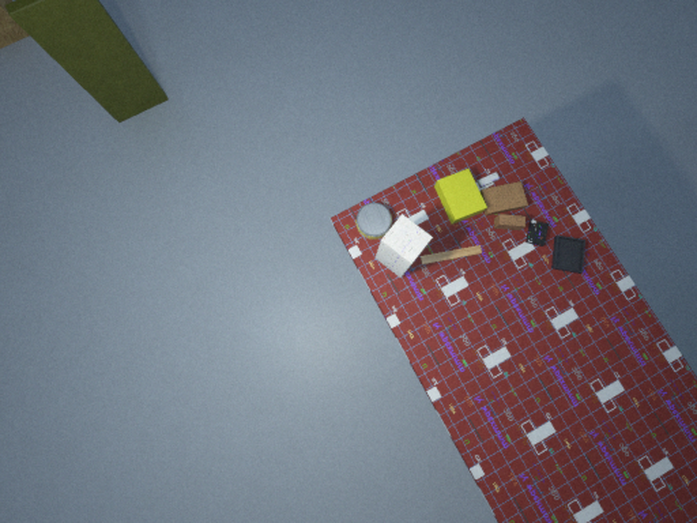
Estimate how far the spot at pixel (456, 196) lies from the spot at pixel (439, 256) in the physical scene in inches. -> 5.9
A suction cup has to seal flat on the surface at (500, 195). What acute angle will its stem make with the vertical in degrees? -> 0
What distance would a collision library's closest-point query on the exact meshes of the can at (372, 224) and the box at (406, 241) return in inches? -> 0.6
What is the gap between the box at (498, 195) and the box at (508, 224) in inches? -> 0.4
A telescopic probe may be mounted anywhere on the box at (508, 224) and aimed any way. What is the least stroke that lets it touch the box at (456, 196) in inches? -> 1.3
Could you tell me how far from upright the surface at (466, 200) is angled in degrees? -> 90
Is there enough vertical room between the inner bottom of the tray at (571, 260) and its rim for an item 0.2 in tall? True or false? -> true
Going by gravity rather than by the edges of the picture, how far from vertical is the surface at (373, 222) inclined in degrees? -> 90
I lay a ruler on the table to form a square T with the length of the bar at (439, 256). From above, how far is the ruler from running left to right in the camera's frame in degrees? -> 78
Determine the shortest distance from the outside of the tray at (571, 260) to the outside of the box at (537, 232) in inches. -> 1.0
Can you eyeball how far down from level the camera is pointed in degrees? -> 79
